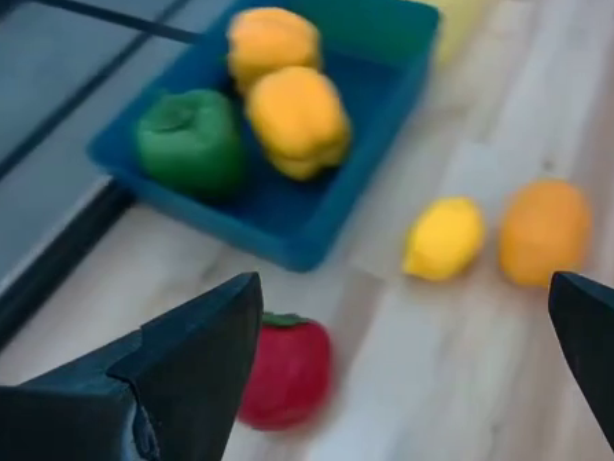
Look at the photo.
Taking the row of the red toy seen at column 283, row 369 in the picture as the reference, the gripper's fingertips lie above it.
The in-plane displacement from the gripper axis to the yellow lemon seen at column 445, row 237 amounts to 0.04 m to the right and 0.05 m down.
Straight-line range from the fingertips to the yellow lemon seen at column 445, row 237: 0.18 m.
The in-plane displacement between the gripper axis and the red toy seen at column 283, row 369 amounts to 0.05 m to the left and 0.10 m down.
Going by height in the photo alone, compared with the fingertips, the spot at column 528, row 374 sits lower.
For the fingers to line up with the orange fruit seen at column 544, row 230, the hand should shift 0.10 m to the right.
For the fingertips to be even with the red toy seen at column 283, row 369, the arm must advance 0.09 m.
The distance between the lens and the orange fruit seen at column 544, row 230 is 0.28 m.
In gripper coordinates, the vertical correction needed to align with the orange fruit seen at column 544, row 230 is 0.05 m down.
